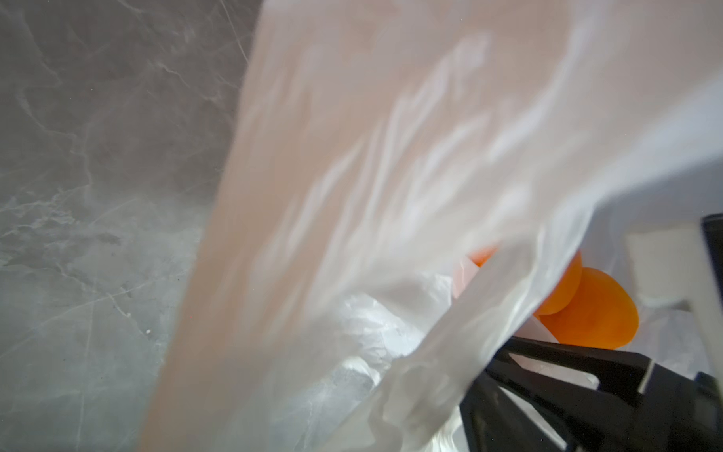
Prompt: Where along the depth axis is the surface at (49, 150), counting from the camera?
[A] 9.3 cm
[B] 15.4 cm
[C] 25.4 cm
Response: B

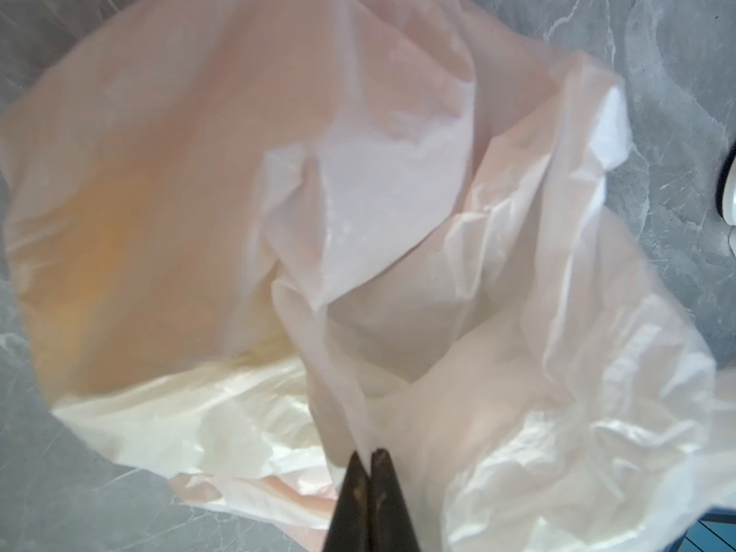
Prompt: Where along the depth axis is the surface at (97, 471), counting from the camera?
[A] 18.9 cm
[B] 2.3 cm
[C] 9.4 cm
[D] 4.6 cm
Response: A

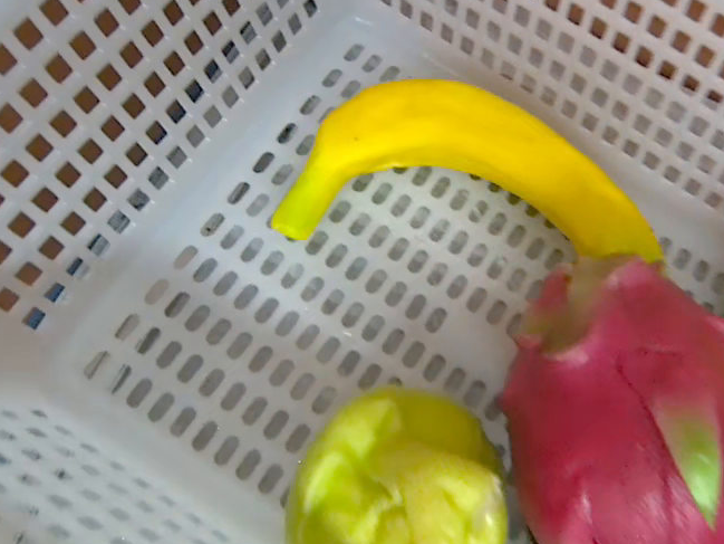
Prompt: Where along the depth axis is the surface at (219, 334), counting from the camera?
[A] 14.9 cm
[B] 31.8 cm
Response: B

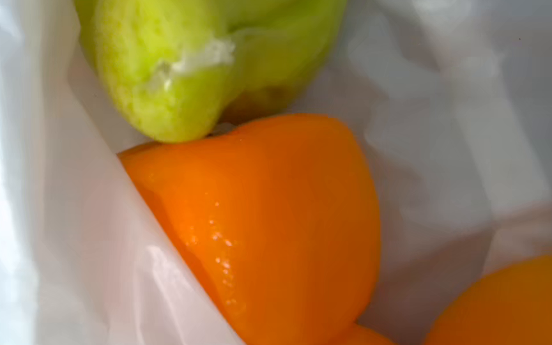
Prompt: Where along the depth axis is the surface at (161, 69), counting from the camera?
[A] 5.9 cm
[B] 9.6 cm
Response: B

